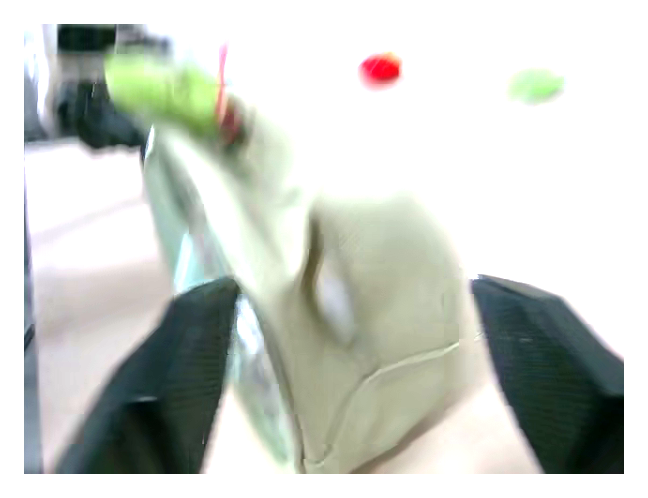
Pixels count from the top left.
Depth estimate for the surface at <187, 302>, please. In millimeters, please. 78 millimeters
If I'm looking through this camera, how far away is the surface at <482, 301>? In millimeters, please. 95 millimeters
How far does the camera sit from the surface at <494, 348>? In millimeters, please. 89 millimeters
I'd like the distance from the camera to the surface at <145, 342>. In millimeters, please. 67 millimeters
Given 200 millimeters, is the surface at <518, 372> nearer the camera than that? Yes
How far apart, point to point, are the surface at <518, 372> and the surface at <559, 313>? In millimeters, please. 16 millimeters
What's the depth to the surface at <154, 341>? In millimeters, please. 67 millimeters
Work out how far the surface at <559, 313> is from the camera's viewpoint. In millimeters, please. 72 millimeters
